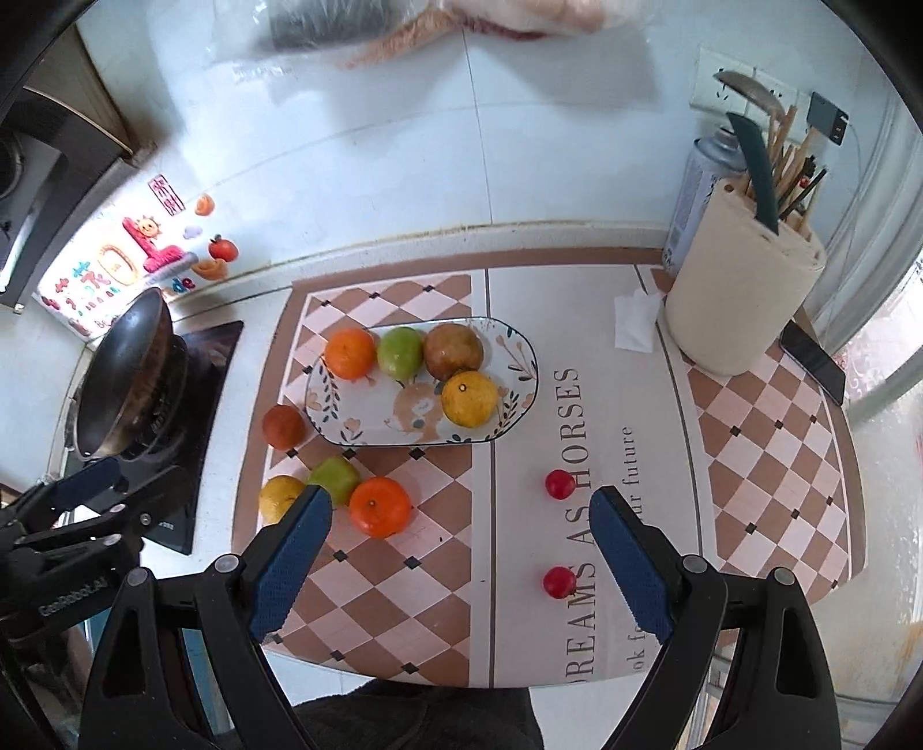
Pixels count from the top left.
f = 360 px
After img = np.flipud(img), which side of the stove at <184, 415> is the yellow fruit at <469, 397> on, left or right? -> right
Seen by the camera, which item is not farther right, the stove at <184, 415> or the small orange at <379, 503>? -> the stove
